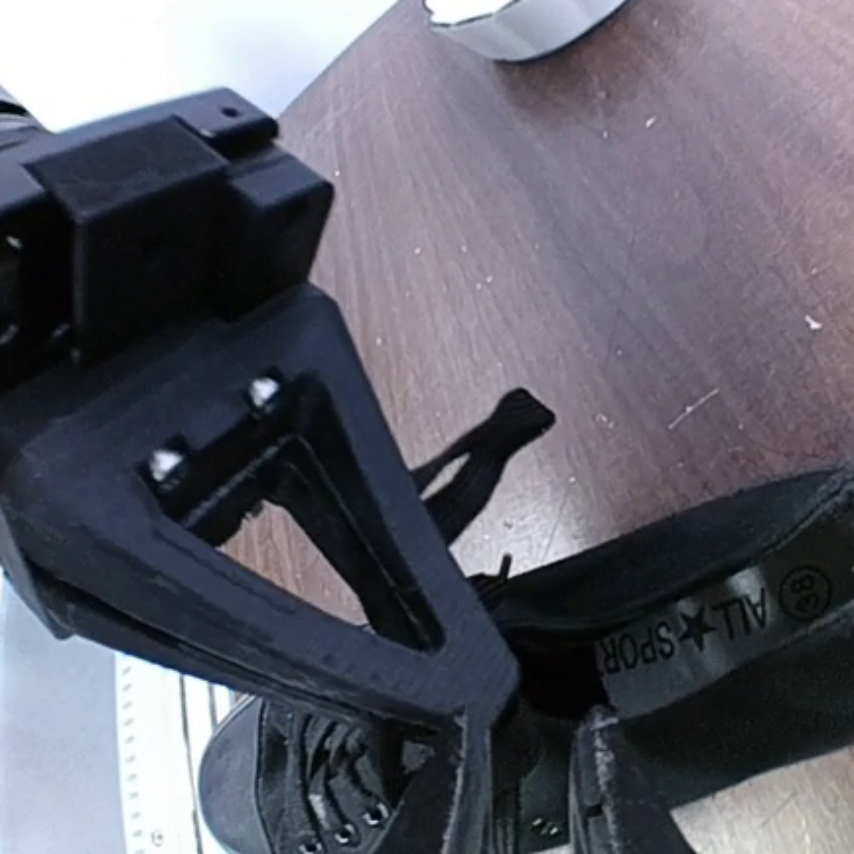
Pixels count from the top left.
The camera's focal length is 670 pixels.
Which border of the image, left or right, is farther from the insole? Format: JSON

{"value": "left"}

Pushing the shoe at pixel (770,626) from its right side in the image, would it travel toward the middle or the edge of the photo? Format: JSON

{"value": "the middle"}

